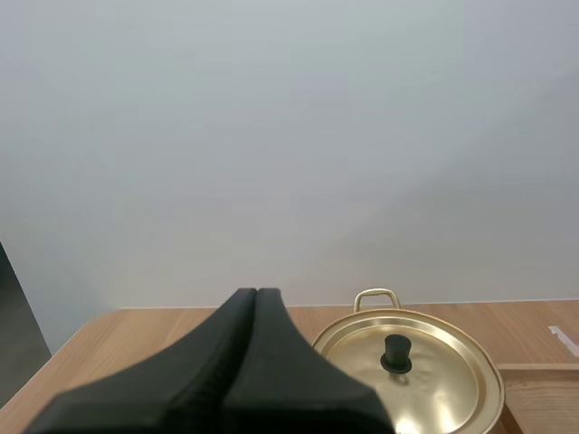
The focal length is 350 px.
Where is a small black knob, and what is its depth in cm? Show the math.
Position in the image: (395, 353)
Edges: (396, 334), (396, 373)
Size in the image = 373 − 334 = 39 px
Physical size ≈ 3.3 cm
Distance from the camera = focal length × physical size / size in the image = 350 × 3.3 / 39 = 29.6 cm
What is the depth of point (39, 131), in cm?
46.5
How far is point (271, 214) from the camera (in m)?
0.49
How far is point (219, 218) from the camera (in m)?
0.50
